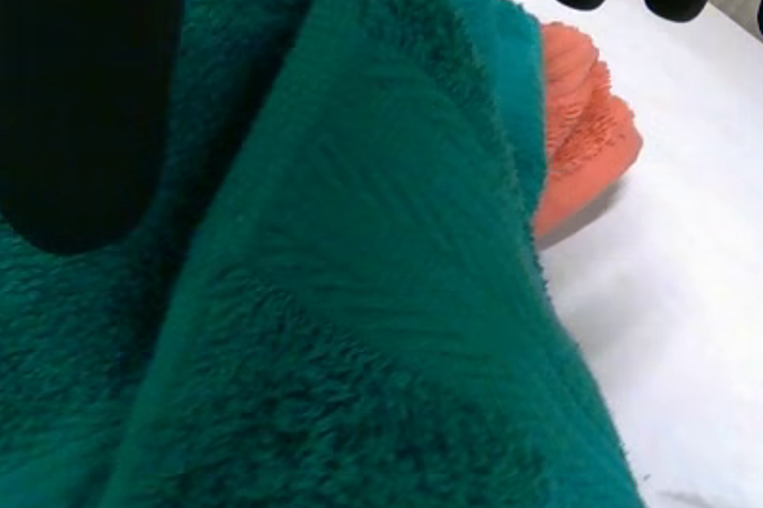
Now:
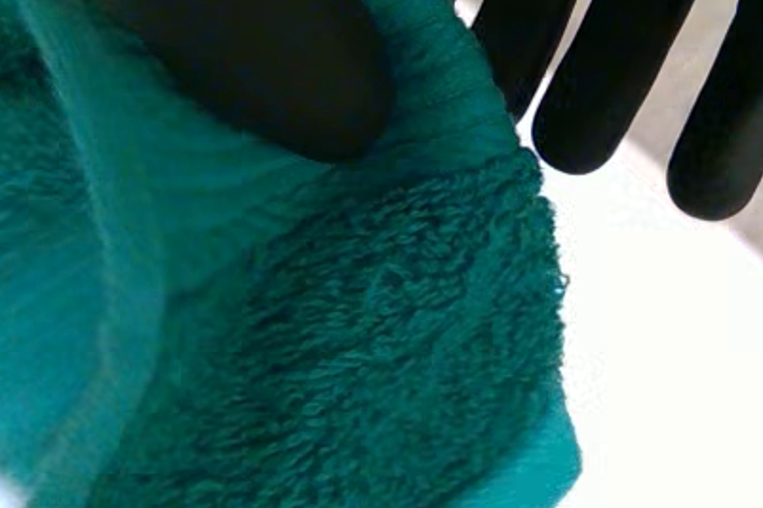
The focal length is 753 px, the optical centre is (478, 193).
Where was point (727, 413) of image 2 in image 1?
out of view
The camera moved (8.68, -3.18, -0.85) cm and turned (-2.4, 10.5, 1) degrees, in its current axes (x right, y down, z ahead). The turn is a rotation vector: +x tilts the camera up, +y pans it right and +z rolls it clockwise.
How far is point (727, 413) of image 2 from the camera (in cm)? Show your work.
Match in image 1: out of view, so can't triangulate
Depth by eye ≈ 44.0 cm
